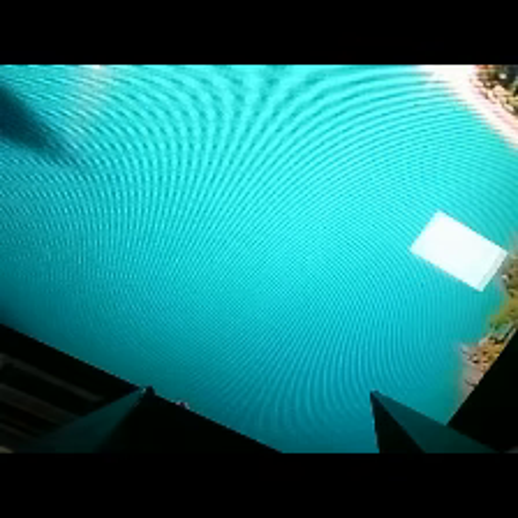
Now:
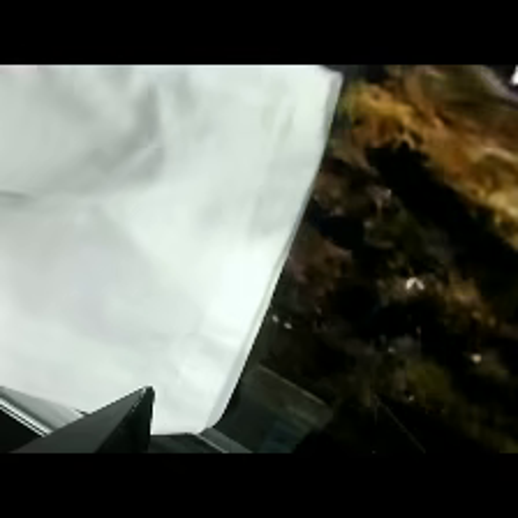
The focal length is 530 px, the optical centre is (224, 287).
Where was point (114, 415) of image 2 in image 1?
on the gripper
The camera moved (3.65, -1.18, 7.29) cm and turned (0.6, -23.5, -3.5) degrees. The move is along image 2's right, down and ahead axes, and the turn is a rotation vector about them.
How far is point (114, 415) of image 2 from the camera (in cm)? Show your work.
Same point in image 1: it moves with the camera, so can't triangulate
Depth by eye: about 16.4 cm
